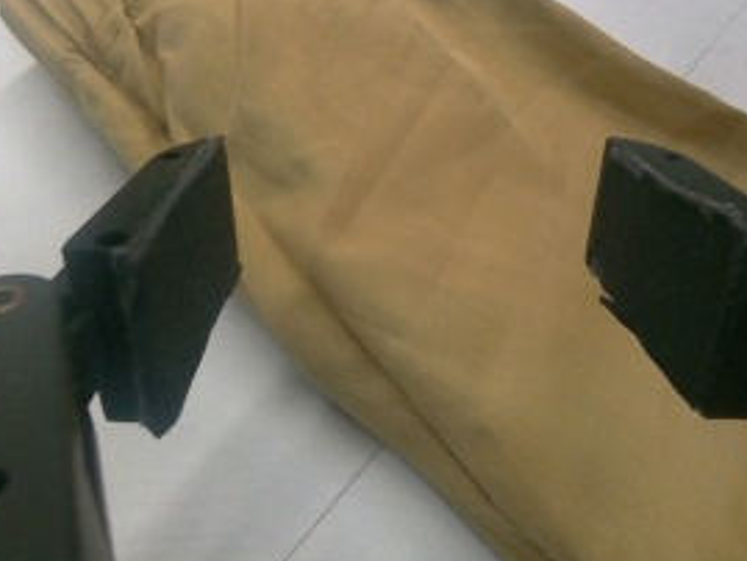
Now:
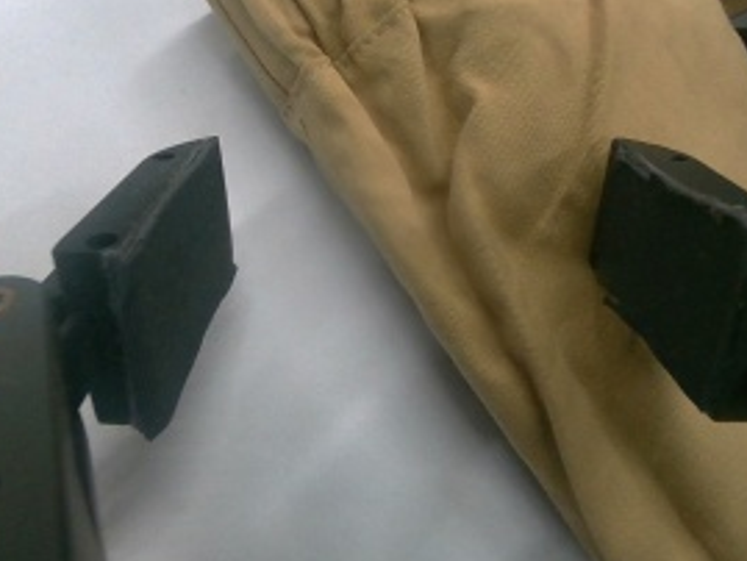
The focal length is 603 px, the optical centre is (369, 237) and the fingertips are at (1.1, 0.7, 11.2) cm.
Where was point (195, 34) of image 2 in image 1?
[30, 75]
